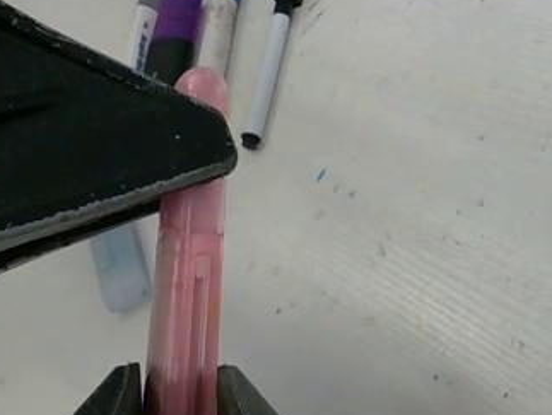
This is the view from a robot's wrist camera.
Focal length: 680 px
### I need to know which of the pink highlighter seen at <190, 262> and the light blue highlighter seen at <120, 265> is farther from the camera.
the light blue highlighter

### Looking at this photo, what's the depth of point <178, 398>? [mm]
129 millimeters

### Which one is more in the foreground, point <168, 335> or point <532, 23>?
point <168, 335>

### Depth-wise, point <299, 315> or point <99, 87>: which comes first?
point <99, 87>

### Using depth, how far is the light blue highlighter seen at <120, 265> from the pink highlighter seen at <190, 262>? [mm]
196 millimeters

